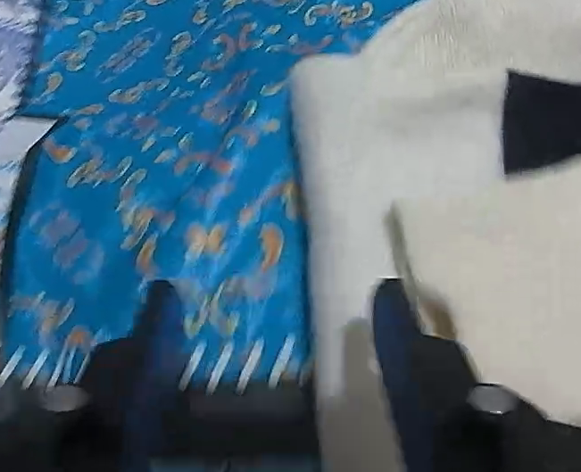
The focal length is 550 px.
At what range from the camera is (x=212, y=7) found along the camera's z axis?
27.9 centimetres

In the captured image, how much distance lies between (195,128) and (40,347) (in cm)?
11.1

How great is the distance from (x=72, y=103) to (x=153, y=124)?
67 mm

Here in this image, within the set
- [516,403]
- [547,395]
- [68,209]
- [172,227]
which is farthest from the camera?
[68,209]

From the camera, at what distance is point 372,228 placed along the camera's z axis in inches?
6.60

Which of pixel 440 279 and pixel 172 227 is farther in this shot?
pixel 172 227

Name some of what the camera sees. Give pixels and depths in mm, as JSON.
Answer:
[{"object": "patchwork bedspread", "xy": [187, 47], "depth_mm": 273}]

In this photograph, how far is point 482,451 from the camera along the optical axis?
0.238 ft

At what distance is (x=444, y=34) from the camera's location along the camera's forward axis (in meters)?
0.192

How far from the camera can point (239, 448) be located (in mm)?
168

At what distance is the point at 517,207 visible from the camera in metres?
0.157

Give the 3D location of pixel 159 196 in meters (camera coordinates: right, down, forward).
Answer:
(-0.050, -0.015, 0.206)

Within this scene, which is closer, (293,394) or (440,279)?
(440,279)

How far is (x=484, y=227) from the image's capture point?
15.6 centimetres

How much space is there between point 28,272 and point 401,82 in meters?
0.161

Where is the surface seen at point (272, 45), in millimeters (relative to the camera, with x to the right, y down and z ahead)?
(-8, -86, 237)

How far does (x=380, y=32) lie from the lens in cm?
19.9

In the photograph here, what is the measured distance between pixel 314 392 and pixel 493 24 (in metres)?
0.150
